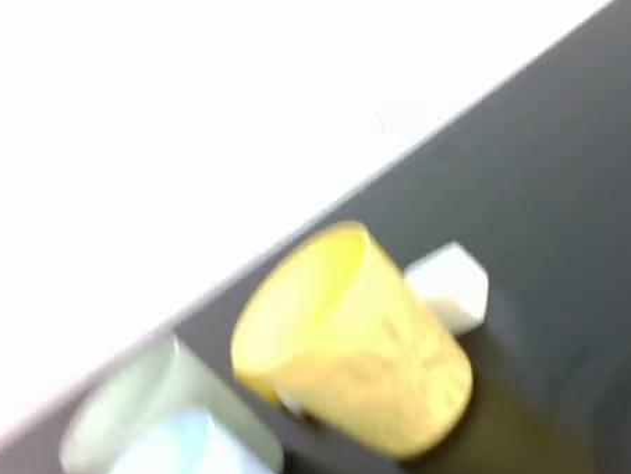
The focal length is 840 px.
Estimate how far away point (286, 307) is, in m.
0.382
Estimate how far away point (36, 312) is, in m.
0.701
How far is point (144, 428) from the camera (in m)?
0.380
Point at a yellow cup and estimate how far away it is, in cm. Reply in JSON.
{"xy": [335, 333], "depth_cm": 31.9}
